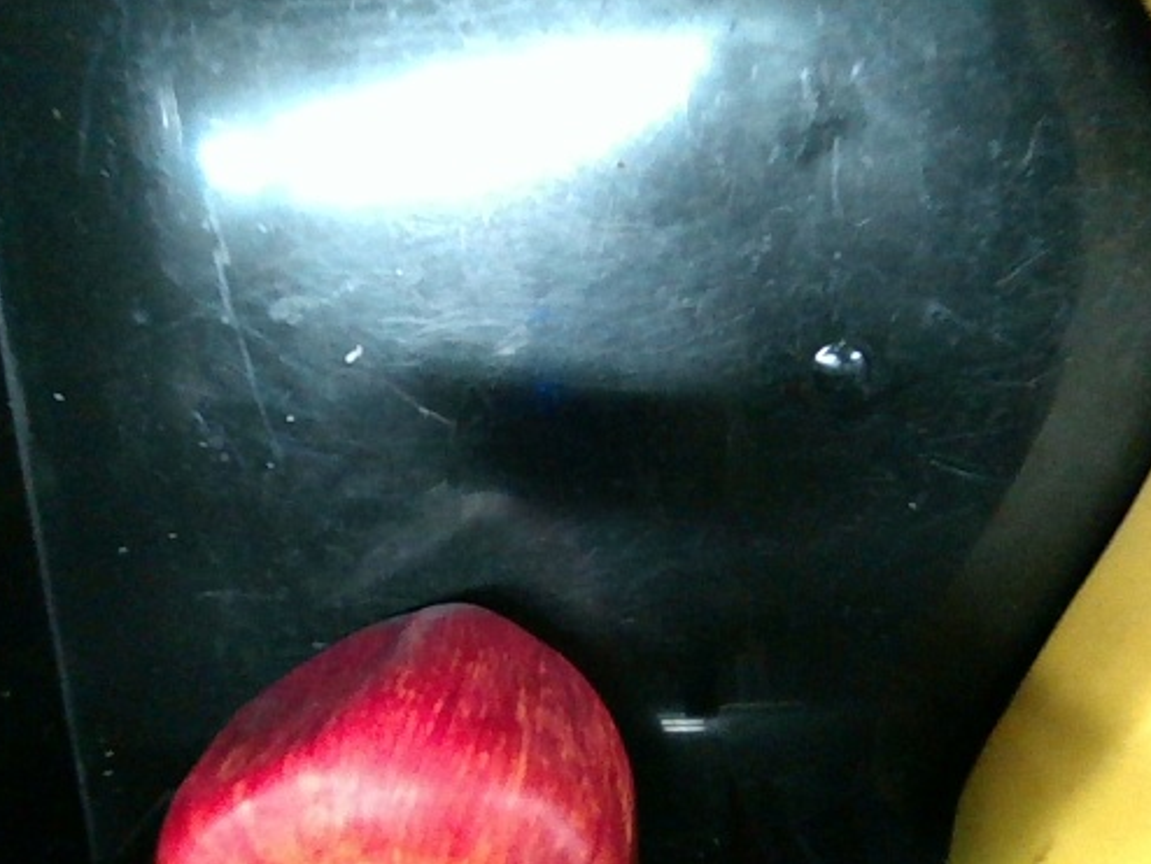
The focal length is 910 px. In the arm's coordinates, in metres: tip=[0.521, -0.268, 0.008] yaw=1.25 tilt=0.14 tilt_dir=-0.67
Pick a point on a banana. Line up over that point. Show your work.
Banana: pixel (1114, 811)
Spot straight below the gripper: (477, 807)
Error right in the image ≈ 0.100 m
Error up in the image ≈ 0.012 m
Image right, in the arm's axes = (cos(yaw), sin(yaw)) = (cos(1.25), sin(1.25)) = (0.315, 0.949)
Image up, in the arm's axes = (-sin(yaw), cos(yaw)) = (-0.949, 0.315)
Move = error right × image right + error up × image up = 0.100 × (0.315, 0.949) + 0.012 × (-0.949, 0.315) = (0.020, 0.099) m
Target = tip + move = (0.521, -0.268) + (0.020, 0.099) = (0.541, -0.169) m
Distance to move = √(0.020² + 0.099²) = 0.101 m
Lined up to begin with (within 0.02 m)? 0.101 ≥ 0.02, so no
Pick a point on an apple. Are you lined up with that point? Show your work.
Apple: pixel (399, 834)
Spot straight below the gripper: (477, 807)
Error right in the image ≈ -0.004 m
Error up in the image ≈ 0.028 m, ignoring height (the point only appears below the landing spot because of the viewpoint)
Image right, in the arm's axes = (cos(yaw), sin(yaw)) = (cos(1.25), sin(1.25)) = (0.315, 0.949)
Image up, in the arm's axes = (-sin(yaw), cos(yaw)) = (-0.949, 0.315)
Move = error right × image right + error up × image up = -0.004 × (0.315, 0.949) + 0.028 × (-0.949, 0.315) = (-0.028, 0.005) m
Target = tip + move = (0.521, -0.268) + (-0.028, 0.005) = (0.493, -0.263) m
Distance to move = √((-0.028)² + 0.005²) = 0.028 m
Lined up (within 0.02 m)? 0.028 ≥ 0.02, so no
